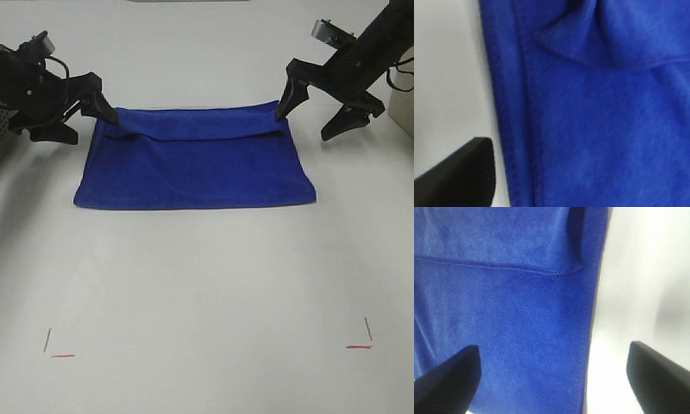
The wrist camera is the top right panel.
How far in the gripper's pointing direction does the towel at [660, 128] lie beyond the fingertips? 8 cm
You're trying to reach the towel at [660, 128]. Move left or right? right
